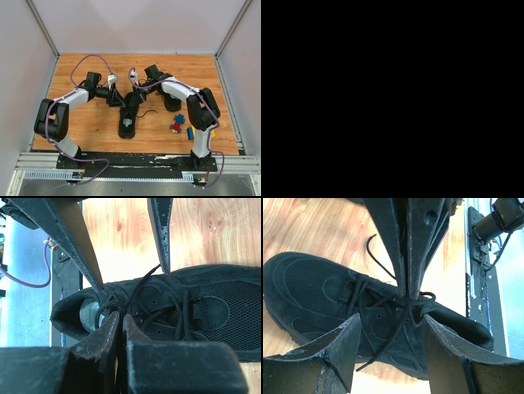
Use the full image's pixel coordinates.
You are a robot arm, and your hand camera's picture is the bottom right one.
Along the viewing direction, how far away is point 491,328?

40.0 cm

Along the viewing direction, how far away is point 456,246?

44.2 cm

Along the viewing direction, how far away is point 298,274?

17.5 cm

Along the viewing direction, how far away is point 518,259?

60.2 cm

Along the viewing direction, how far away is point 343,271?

19.2 cm

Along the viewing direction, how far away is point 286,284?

17.1 cm

